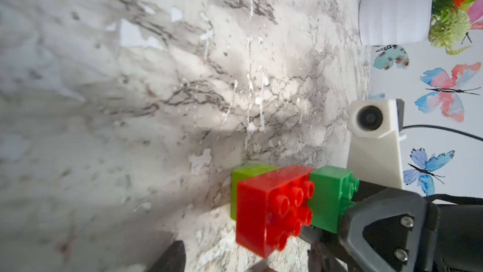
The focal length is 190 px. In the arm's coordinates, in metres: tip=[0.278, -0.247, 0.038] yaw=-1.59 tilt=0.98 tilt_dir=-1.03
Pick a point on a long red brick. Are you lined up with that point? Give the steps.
Long red brick: pixel (267, 211)
Where the gripper would land if lowered vertically: (210, 233)
Gap right in the image ≈ 0.002 m
Gap up in the image ≈ 0.020 m
Image right, in the arm's axes = (cos(yaw), sin(yaw)) = (cos(-1.59), sin(-1.59)) = (-0.019, -1.000)
Image up, in the arm's axes = (-sin(yaw), cos(yaw)) = (1.000, -0.019)
Move = gap right × image right + gap up × image up = 0.002 × (-0.019, -1.000) + 0.020 × (1.000, -0.019) = (0.020, -0.002) m
Goal = tip + move = (0.278, -0.247) + (0.020, -0.002) = (0.298, -0.249) m
Length of the move = √(0.020² + (-0.002)²) = 0.02010 m
Lined up (within 0.02 m)? 0.02010 ≥ 0.02, so no
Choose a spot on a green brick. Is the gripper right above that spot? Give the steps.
Green brick: pixel (330, 197)
Where the gripper would land if lowered vertically: (210, 233)
Gap right in the image ≈ 0.047 m
Gap up in the image ≈ 0.019 m
Image right, in the arm's axes = (cos(yaw), sin(yaw)) = (cos(-1.59), sin(-1.59)) = (-0.019, -1.000)
Image up, in the arm's axes = (-sin(yaw), cos(yaw)) = (1.000, -0.019)
Move = gap right × image right + gap up × image up = 0.047 × (-0.019, -1.000) + 0.019 × (1.000, -0.019) = (0.018, -0.047) m
Goal = tip + move = (0.278, -0.247) + (0.018, -0.047) = (0.296, -0.294) m
Length of the move = √(0.018² + (-0.047)²) = 0.050 m
Lined up (within 0.02 m)? 0.050 ≥ 0.02, so no
